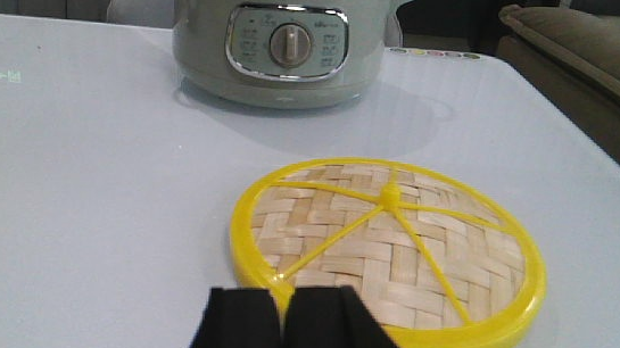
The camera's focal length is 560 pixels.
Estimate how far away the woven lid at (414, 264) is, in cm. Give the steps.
Physical size ≈ 21.4 cm
Opposite edges: (244, 193), (536, 315)
Size in the image = sqrt((536 - 244)^2 + (315 - 193)^2) = 316 px
Distance from the camera = focal length * physical size / size in the image = 560 * 21.4 / 316 = 37.9 cm
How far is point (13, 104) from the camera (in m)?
0.579
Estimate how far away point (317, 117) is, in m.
0.618
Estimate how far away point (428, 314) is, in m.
0.328
